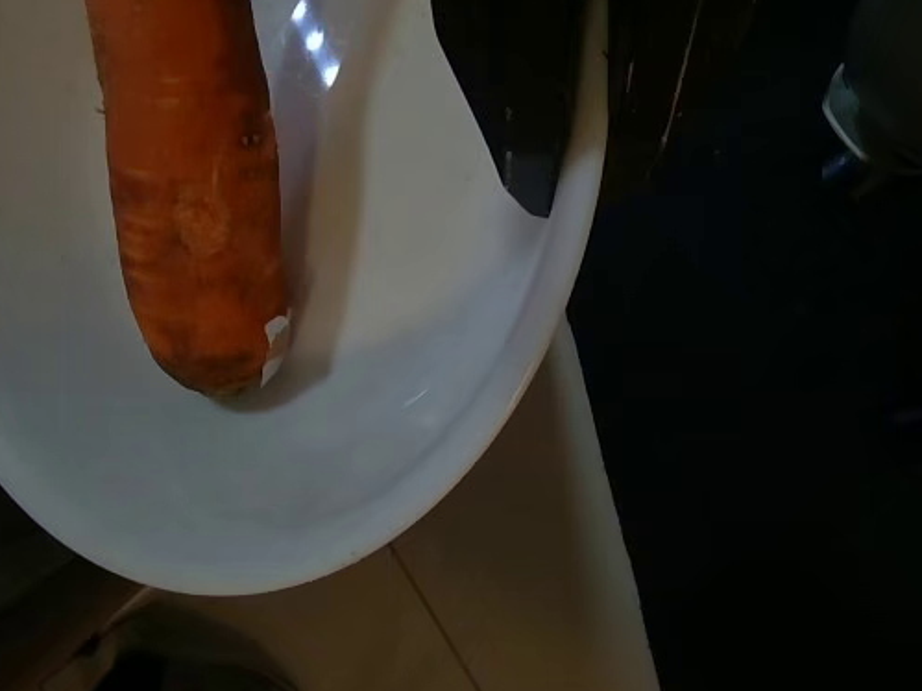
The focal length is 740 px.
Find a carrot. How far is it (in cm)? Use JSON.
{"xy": [174, 119], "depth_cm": 11.9}
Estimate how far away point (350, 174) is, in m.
0.142
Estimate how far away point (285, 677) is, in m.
0.838
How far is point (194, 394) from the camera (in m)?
0.143
